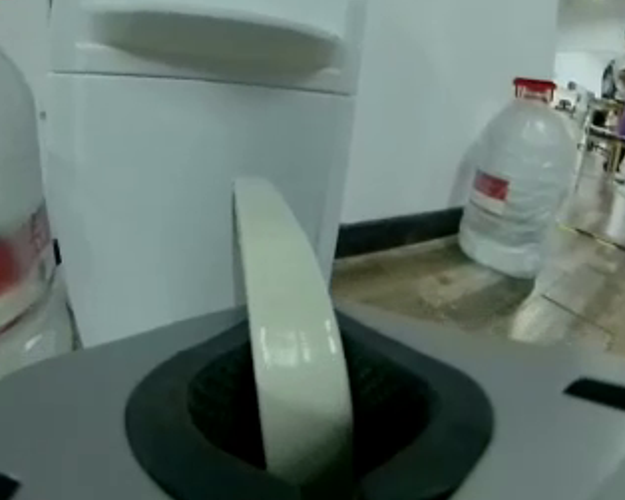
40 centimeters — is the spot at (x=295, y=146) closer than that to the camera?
yes
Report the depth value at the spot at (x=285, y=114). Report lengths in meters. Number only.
0.259
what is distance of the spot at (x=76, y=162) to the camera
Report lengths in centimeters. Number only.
20.2
